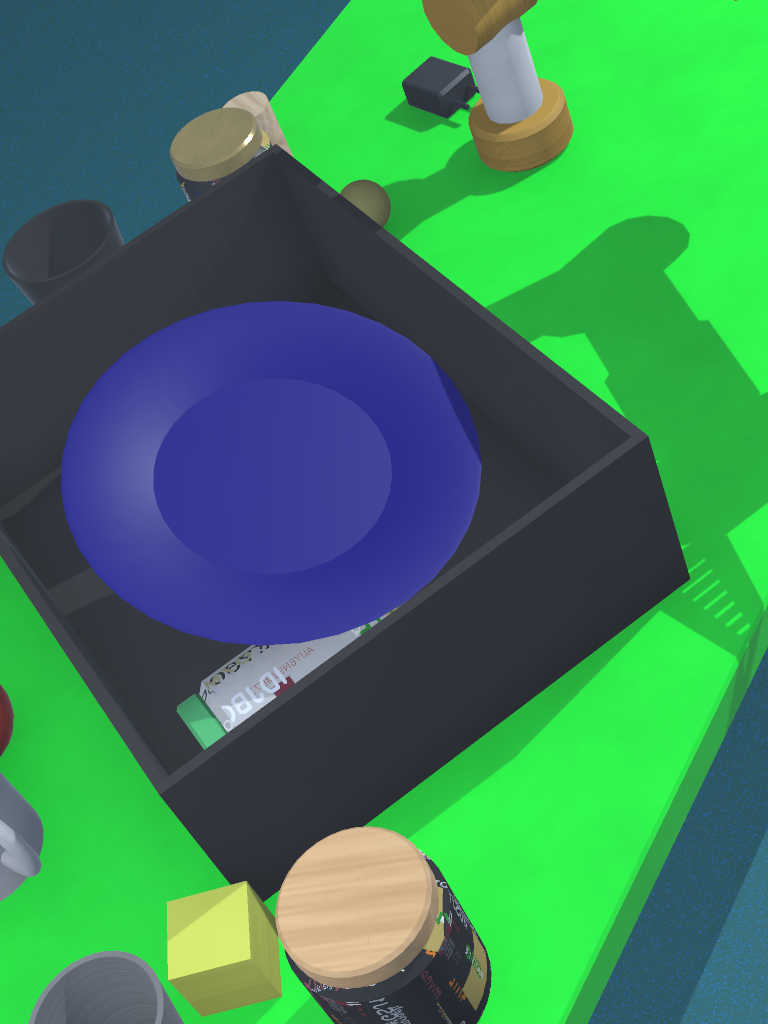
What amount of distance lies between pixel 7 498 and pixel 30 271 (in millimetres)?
169

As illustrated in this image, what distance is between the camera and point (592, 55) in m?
1.273

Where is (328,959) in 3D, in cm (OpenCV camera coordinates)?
(-2.4, 19.7, 73.3)

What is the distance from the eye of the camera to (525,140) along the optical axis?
3.882ft

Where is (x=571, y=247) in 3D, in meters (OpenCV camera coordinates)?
(0.128, -0.181, 1.138)

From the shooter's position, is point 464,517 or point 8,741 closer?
point 464,517

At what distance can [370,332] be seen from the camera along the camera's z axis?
0.978m

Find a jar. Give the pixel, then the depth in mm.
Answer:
(381, 933), 733 mm

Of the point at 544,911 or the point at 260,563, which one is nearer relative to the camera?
the point at 544,911

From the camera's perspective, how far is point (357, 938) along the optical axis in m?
0.735

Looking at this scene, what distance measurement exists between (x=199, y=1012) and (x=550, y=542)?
29.7 cm

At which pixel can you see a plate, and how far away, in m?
[271,473], 0.934 m

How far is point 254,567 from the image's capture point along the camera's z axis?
90.0 centimetres

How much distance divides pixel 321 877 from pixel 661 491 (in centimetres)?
27.2

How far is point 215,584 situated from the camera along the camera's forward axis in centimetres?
88.8

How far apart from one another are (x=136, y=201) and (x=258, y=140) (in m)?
1.495

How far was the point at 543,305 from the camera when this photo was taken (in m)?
1.109

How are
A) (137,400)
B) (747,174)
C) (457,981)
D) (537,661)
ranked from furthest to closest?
(747,174), (137,400), (537,661), (457,981)

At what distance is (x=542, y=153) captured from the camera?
119.4 centimetres
